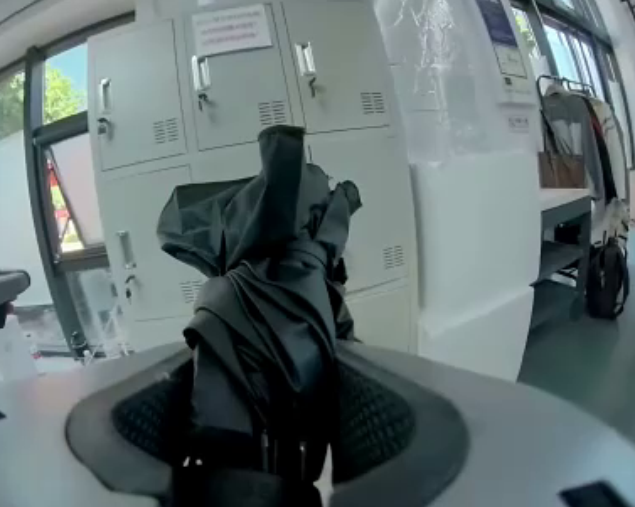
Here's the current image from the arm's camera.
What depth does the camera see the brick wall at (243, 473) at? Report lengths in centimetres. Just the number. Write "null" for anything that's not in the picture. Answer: null
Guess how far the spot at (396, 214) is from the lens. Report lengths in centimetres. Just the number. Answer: 76.0
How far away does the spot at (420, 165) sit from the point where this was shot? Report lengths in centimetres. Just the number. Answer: 74.9
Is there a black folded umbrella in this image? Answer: yes
